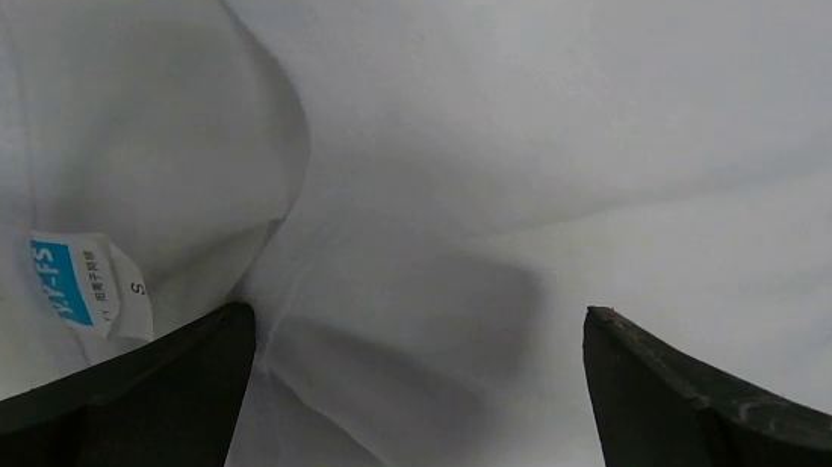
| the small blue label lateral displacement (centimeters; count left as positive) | 8.2 |
